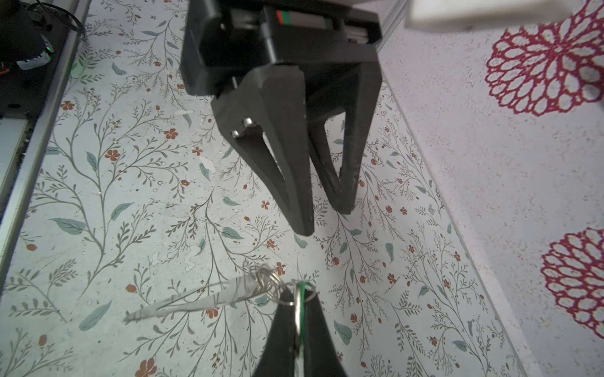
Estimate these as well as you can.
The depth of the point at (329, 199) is 5.6 in.
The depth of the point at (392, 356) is 12.2 in.
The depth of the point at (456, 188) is 20.7 in.
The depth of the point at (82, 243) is 9.3 in.
